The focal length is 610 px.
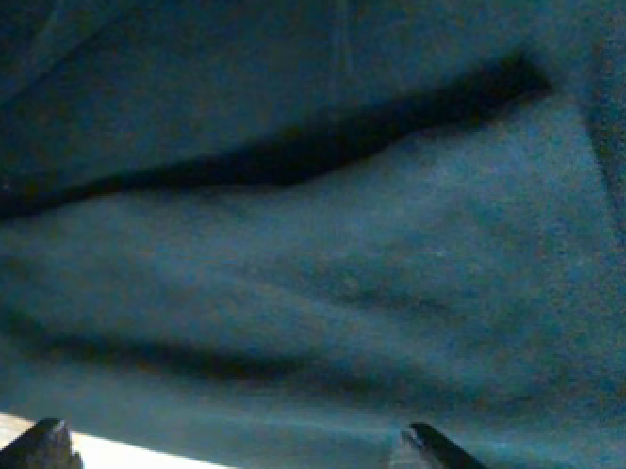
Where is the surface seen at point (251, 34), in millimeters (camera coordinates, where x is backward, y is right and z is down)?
(-222, -23, -73)

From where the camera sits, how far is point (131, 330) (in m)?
0.27

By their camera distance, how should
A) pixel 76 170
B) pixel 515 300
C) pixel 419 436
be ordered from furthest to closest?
pixel 76 170
pixel 515 300
pixel 419 436

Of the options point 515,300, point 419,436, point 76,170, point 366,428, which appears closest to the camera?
point 419,436

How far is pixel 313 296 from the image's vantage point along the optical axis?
227mm

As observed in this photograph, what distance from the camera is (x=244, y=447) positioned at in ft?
0.82

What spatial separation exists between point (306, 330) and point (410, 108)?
0.09 meters

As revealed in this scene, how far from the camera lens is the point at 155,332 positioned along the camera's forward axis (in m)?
0.27

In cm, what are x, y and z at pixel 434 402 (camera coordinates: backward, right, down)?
(-21.5, 4.0, 5.7)

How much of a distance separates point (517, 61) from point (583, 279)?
0.07 metres

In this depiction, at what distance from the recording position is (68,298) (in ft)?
0.95

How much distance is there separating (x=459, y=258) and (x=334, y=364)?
6.2 cm

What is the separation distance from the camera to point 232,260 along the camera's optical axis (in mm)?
238

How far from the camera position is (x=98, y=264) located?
0.892ft

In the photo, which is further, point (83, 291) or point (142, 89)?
point (83, 291)

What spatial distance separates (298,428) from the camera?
0.24m

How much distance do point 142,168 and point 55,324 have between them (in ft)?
0.34

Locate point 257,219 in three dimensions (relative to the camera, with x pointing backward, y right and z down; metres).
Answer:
(-0.226, -0.021, -0.006)

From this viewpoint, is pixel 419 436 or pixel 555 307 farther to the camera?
pixel 555 307

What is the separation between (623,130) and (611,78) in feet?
0.05

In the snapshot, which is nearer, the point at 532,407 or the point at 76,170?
the point at 532,407

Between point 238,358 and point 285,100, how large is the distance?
10.5 cm

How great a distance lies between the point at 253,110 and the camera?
227 mm
